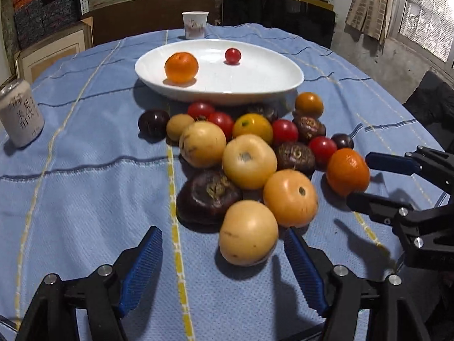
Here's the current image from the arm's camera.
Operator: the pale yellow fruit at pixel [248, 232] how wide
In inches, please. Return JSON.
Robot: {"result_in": 1.3}
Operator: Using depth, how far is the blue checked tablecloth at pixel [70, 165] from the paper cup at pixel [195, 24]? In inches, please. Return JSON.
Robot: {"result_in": 19.1}
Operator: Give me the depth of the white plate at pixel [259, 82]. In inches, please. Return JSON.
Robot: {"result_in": 11.3}
